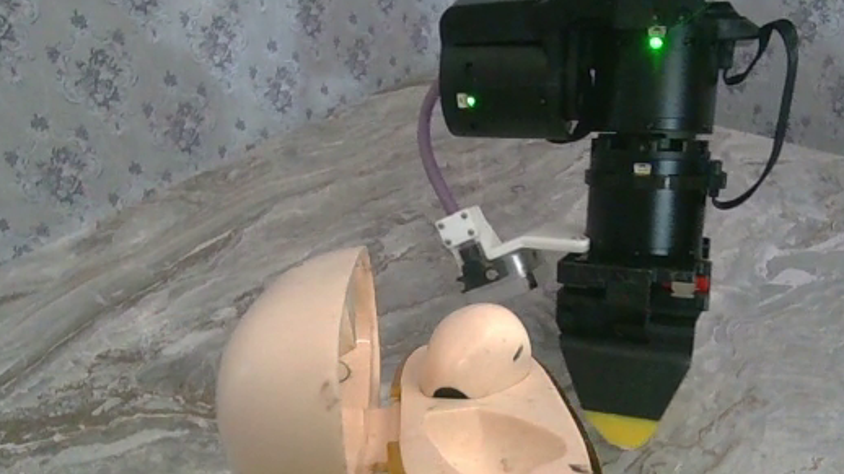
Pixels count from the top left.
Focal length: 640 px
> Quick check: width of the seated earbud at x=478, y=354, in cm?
Approx. 1.2 cm
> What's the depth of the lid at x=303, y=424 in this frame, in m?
Approx. 0.060 m
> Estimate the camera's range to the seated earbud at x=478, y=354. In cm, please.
Approx. 7.3 cm
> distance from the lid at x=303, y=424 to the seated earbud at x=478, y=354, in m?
Approx. 0.021 m
